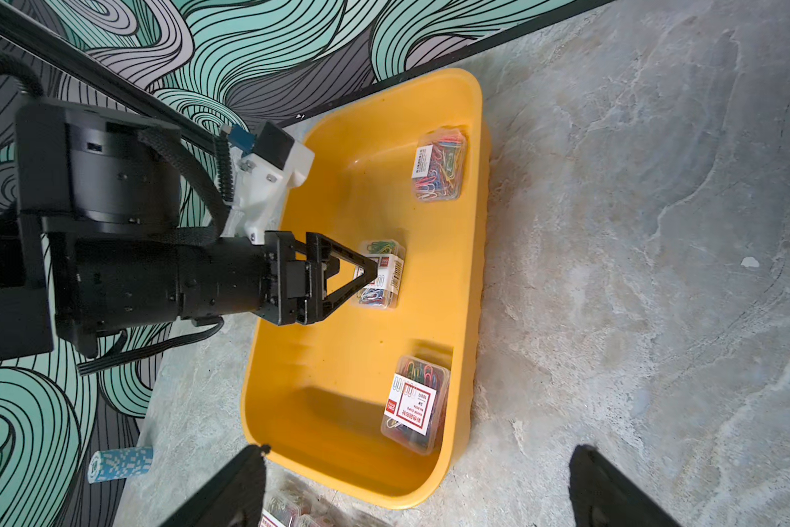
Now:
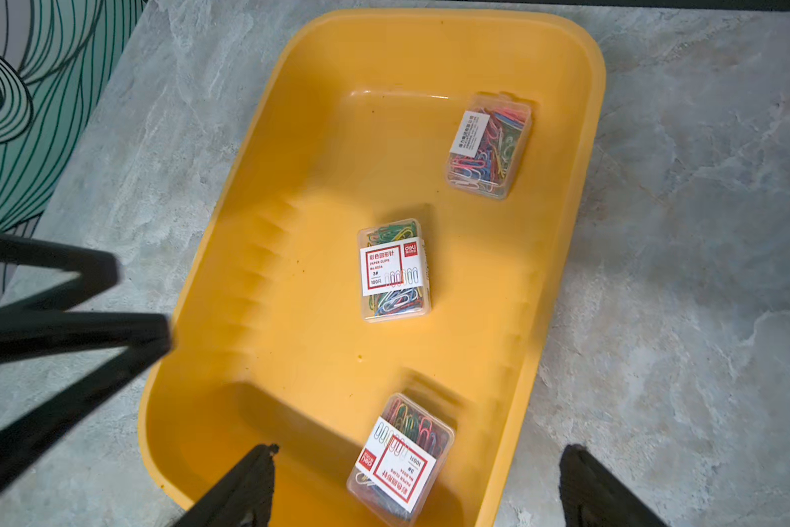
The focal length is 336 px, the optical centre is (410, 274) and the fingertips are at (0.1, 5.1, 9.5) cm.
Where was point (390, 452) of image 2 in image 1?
[405, 395]
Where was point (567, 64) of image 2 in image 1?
[465, 94]
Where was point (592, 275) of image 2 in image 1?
[531, 228]
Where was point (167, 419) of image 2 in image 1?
[260, 418]
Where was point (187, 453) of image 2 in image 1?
[274, 434]
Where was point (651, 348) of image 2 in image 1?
[584, 265]
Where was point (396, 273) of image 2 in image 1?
[386, 278]
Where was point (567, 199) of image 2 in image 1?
[475, 185]
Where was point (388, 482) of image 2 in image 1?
[407, 418]
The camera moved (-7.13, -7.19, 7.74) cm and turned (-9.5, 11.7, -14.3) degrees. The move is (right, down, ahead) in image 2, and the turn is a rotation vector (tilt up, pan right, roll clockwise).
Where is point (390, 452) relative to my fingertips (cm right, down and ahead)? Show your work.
Match in image 1: (405, 395)
Lens distortion: small
Corrected for the turn = (405, 395) rotated by (9.5, -11.7, 14.3) degrees = (315, 325)
Shift in y = 325 − 452 = -127 px
Pixels from centre = 325 − 274 = 51 px
Depth = (focal length × move down − pixels from centre × move ahead) ÷ shift = (336 × (-7.19) − 51 × 7.74) ÷ (-127) = (-2415.84 − 394.74) ÷ (-127) = -2810.58 ÷ (-127) = 22.1 cm
Right of the camera ≈ -1.3 cm
Down from the camera ≈ 11.0 cm
Offset = (right, down, depth) − fingertips = (-1.3, 11.0, 22.1) − (0.1, 5.1, 9.5) = (-1.4, 5.9, 12.6) cm
Between the fingers? no
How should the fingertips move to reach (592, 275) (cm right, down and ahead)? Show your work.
Match in image 1: (531, 228)
Lens distortion: small
Corrected for the turn = (531, 228) rotated by (9.5, -11.7, 14.3) degrees = (475, 197)
Shift in x = 475 − 592 = -117 px
Pixels from centre = 475 − 410 = 65 px
Depth = (focal length × move right − pixels from centre × move ahead) ÷ shift = (336 × (-7.13) − 65 × 7.74) ÷ (-117) = (-2395.68 − 503.1) ÷ (-117) = -2898.78 ÷ (-117) = 24.8 cm
Right of the camera = (x − centre x) × depth ÷ focal length = (592 − 410) × 24.8 ÷ 336 = 13.4 cm
Down from the camera = (y − centre y) × depth ÷ focal length = (275 − 274) × 24.8 ÷ 336 = 0.1 cm
Offset = (right, down, depth) − fingertips = (13.4, 0.1, 24.8) − (0.1, 5.1, 9.5) = (13.3, -5.0, 15.3) cm
Between the fingers? no
